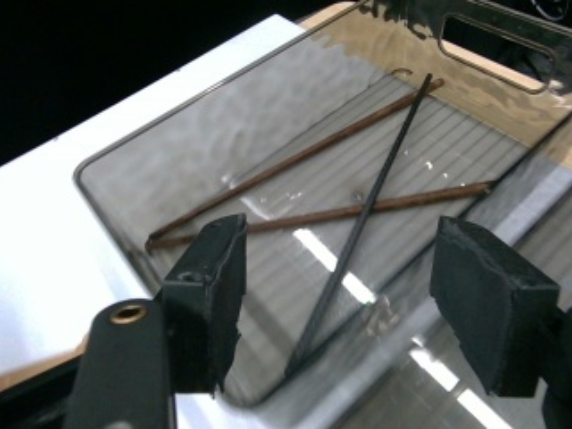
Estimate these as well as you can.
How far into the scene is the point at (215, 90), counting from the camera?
9.1 in
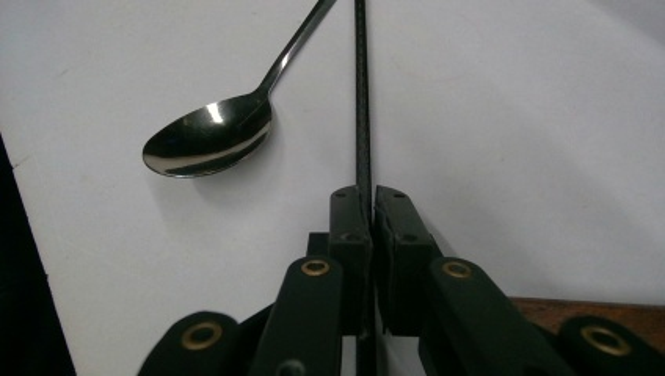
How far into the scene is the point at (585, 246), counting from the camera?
4.1 in
